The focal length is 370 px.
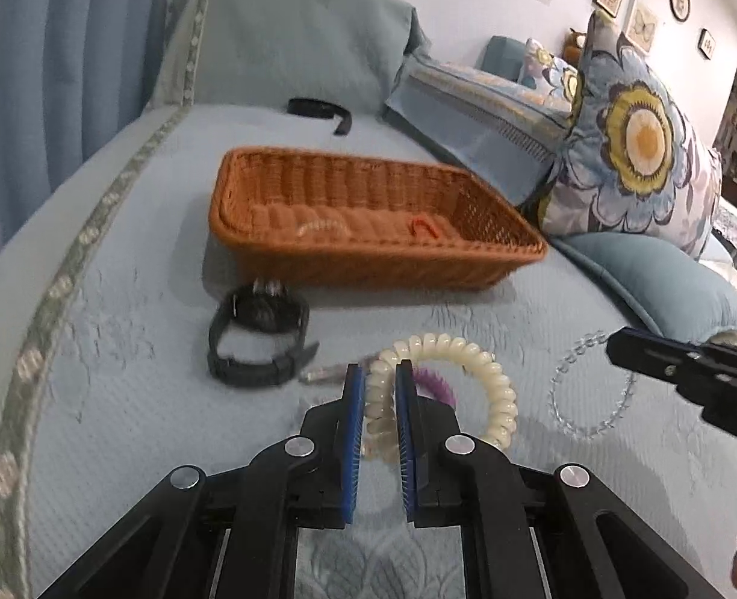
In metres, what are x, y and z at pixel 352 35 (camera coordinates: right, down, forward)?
(-0.058, -0.825, 0.949)

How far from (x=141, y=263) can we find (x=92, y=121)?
584 millimetres

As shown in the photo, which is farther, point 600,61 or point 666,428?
point 600,61

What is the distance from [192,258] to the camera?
0.296 m

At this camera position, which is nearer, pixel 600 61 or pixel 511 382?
pixel 511 382

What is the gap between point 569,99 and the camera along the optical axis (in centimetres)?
111.3

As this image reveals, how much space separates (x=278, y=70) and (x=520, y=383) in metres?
1.079

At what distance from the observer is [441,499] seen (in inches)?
2.65

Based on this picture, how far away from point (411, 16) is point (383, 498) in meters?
1.357

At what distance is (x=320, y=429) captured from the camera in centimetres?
8.9

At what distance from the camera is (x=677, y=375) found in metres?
0.119

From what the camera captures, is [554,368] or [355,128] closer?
[554,368]

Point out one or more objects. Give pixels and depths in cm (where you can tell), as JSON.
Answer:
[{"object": "wicker basket", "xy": [382, 252], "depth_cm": 24.9}, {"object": "cream spiral hair tie", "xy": [477, 360]}]

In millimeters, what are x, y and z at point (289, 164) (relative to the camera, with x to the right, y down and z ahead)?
(-85, -143, 371)

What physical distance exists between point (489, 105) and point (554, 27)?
1.119 metres

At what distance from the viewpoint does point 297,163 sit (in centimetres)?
37.1

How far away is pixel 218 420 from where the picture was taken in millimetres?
189

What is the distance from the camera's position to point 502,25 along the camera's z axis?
3.799 ft
